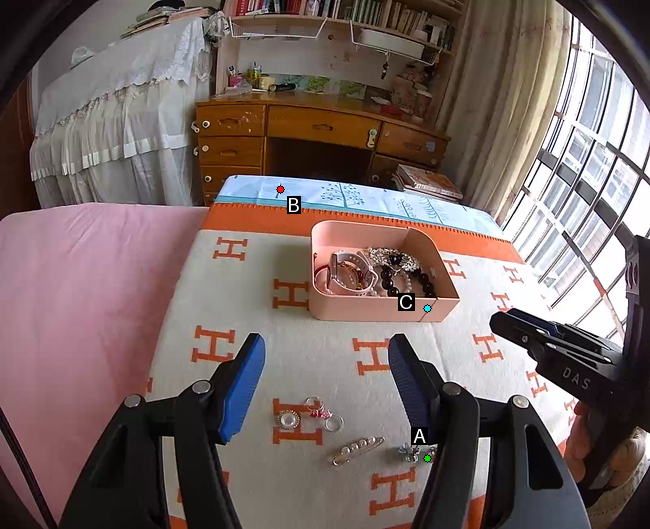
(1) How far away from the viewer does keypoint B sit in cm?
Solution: 46.0 cm.
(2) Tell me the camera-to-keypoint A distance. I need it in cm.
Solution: 18.4 cm.
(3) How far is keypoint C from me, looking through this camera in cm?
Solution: 27.5 cm.
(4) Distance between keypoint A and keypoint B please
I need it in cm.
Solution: 48.1 cm.
